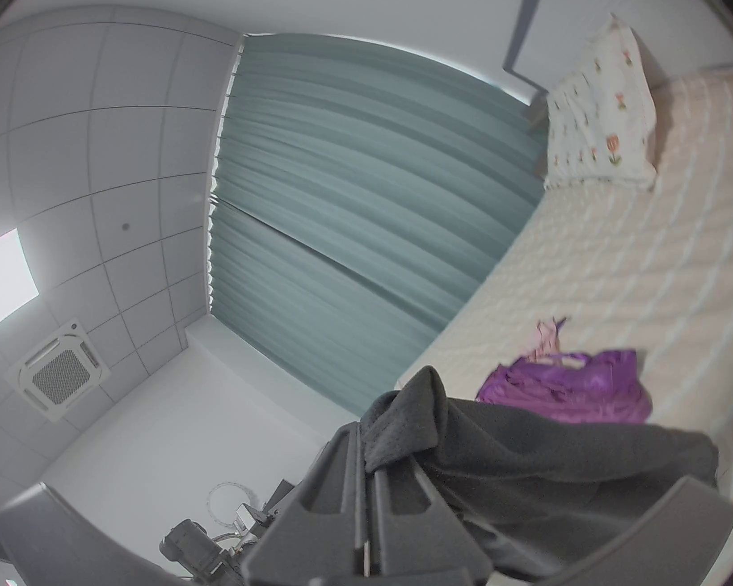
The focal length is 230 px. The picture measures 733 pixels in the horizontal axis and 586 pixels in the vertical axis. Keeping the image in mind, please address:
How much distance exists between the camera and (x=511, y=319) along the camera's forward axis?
688 mm

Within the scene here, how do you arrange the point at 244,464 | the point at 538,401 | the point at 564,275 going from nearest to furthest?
the point at 538,401 → the point at 564,275 → the point at 244,464

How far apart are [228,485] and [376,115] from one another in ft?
11.913

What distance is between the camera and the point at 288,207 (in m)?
1.797

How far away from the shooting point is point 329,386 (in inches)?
101.89

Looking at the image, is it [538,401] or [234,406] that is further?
[234,406]

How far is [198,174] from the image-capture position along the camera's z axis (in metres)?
1.782

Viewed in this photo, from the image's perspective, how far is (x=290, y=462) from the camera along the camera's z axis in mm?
2222

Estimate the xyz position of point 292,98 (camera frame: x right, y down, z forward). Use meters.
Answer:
(-0.535, -1.471, 1.389)

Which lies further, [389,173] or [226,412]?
[226,412]

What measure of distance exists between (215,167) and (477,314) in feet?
8.426

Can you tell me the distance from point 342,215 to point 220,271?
179.6 cm

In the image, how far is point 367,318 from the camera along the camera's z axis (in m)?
1.961

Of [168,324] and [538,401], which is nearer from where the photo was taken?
[538,401]

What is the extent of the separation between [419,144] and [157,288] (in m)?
2.768

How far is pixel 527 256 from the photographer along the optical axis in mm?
807

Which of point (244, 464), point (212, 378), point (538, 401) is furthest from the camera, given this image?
point (212, 378)

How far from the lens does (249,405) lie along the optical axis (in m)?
2.538

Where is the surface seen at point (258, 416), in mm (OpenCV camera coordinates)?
(-1342, 1531, 2481)

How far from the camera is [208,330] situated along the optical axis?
2778 millimetres

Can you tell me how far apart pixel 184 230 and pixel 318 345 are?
6.142ft

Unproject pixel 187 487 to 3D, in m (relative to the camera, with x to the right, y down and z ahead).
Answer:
(-1.917, 2.074, 1.564)

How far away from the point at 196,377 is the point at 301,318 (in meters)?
1.830
